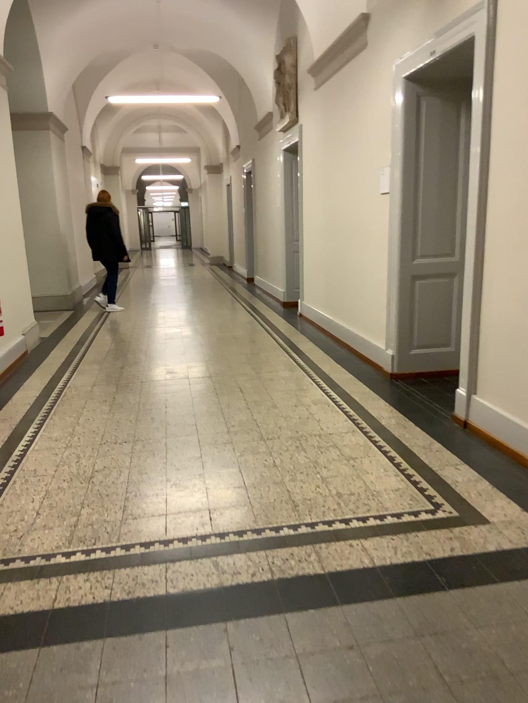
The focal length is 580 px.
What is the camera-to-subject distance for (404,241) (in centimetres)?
461

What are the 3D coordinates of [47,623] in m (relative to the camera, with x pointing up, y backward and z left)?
(-0.95, -1.98, 0.74)

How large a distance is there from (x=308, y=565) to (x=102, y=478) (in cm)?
134

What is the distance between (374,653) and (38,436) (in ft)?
8.71

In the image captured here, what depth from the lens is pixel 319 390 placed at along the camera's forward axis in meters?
4.58

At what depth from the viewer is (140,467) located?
127 inches

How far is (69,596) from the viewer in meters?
2.12

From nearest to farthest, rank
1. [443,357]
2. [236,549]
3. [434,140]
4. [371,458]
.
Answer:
[236,549] → [371,458] → [434,140] → [443,357]

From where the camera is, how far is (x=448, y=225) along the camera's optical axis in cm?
464

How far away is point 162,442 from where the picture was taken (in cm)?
358

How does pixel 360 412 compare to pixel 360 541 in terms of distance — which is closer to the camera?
pixel 360 541

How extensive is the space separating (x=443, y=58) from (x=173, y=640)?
377 centimetres

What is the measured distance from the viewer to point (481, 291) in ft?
11.6

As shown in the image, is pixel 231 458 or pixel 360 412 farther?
pixel 360 412

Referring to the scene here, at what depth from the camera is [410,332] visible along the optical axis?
188 inches

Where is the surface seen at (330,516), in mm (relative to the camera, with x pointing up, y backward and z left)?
(-785, -2641, -305)

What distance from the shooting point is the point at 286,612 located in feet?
6.55

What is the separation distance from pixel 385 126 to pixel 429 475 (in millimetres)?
2855

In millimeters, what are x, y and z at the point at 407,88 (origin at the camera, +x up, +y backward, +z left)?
(1930, -4379, -1086)

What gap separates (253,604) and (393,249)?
3239 mm

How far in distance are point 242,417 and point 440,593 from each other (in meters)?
2.10

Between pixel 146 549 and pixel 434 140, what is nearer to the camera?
pixel 146 549

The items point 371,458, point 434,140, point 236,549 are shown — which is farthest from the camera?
point 434,140
